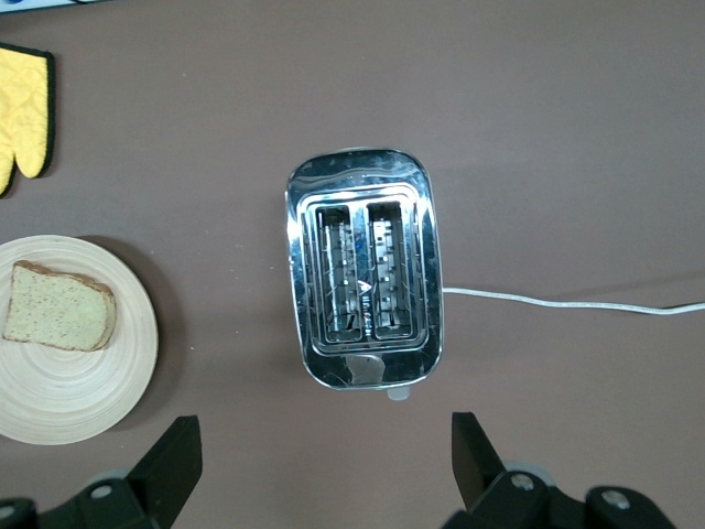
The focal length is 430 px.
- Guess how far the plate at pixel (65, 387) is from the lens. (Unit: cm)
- 63.8 cm.
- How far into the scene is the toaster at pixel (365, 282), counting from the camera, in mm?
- Roughly 435 mm.
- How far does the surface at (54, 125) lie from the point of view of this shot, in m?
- 0.626 m or so.
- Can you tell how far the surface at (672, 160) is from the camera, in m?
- It's 0.579 m away.
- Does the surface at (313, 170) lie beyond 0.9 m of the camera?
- no
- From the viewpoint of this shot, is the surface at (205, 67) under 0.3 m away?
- no
